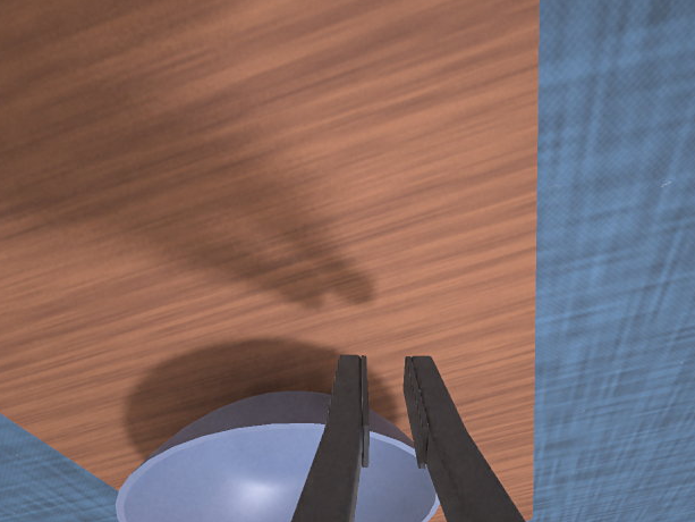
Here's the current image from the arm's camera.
lens-to-point <517, 80> distance (inches): 3.9
the bowl located at <268, 472> camera depth (inches): 7.7
d(the bowl located at <268, 472>, point <397, 177>) (inches): 7.3
lens-to-point <253, 363> distance (inches): 6.0
depth order point <256, 401> vs point <397, 177> - farther: point <256, 401>
